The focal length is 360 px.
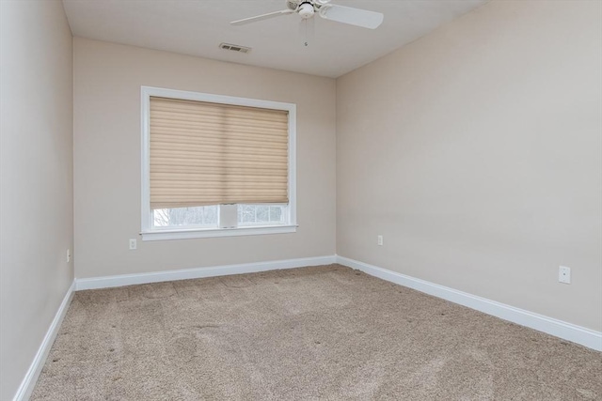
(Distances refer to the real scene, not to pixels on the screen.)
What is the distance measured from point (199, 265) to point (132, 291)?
80 cm

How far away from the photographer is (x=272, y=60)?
4.25m

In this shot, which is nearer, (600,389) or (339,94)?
(600,389)

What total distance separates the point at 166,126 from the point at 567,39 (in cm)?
365

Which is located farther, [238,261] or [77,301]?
[238,261]

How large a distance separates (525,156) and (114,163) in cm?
377

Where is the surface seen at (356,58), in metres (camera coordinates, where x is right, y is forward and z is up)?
(0.64, 4.19, 1.63)

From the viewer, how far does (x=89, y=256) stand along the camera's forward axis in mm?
3686

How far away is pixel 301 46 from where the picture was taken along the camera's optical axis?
385 centimetres

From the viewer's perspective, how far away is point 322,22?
10.8ft

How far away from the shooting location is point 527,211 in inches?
107

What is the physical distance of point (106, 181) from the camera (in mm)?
3742

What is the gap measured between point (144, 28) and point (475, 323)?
12.6 feet

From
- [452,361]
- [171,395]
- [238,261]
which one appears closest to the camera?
[171,395]

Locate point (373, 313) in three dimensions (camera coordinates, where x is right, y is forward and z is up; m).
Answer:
(0.60, 3.02, -0.94)

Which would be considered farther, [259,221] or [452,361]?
[259,221]

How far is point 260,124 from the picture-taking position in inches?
178

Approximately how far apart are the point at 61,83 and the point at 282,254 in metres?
2.92

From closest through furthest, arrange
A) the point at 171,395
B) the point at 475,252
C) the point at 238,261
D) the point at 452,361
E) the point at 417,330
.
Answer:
the point at 171,395, the point at 452,361, the point at 417,330, the point at 475,252, the point at 238,261

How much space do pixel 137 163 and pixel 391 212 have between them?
279cm

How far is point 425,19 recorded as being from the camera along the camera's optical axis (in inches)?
126

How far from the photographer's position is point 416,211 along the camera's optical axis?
371 centimetres

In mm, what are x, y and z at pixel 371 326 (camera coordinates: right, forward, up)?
(524, 2723, -943)
